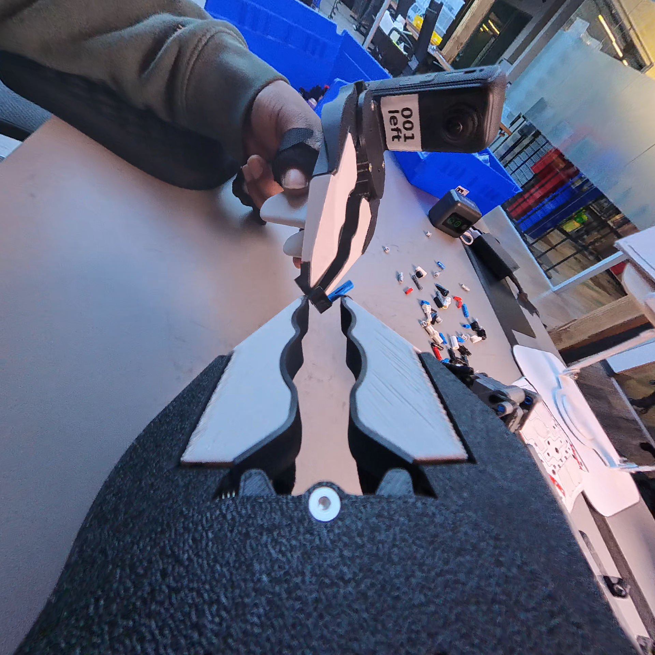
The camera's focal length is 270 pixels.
Measured from the camera, the surface at <357, 220> is 7.6 inches away.
In the real scene, the surface at <510, 120> and the surface at <417, 124> are separated by 254.4 inches, point to point.
Compared with the surface at <453, 431>, the surface at <510, 120> is farther from the lens by 183.8 inches.
From the look of it, the surface at <417, 124> is 7.9 inches from the camera.
Of the surface at <519, 68> and the surface at <519, 457>, the more remote from the camera is the surface at <519, 68>.
The z-distance from the camera to the surface at <625, 112> is 130.1 inches.
The estimated distance from the surface at <453, 431> to the surface at <519, 457> is 0.6 inches.
